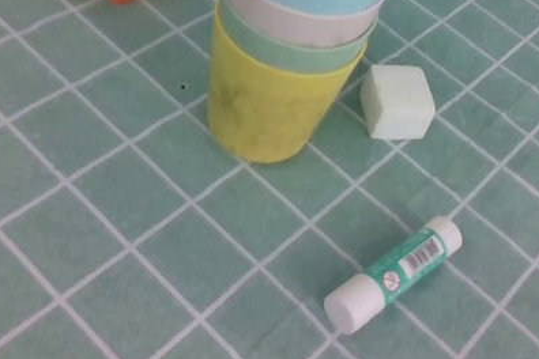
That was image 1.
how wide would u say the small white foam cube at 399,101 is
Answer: Approximately 0.045m.
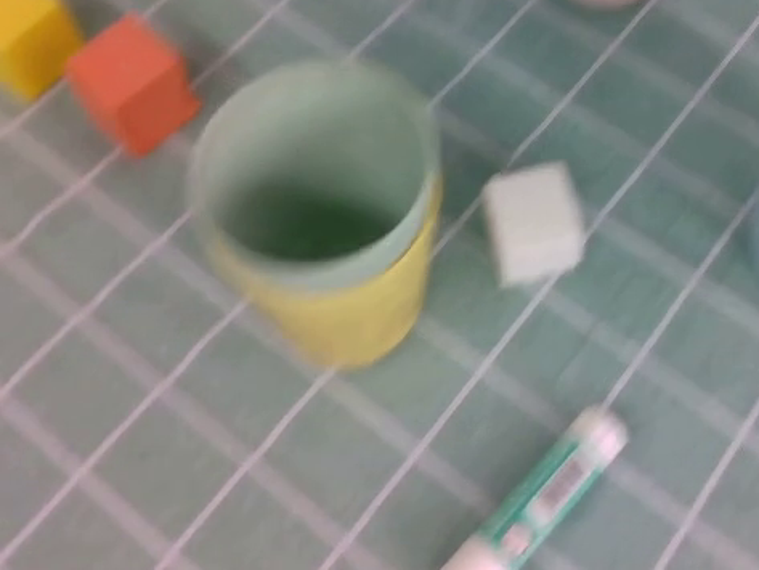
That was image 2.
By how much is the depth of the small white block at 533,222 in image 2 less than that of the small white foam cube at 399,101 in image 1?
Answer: 0.069m.
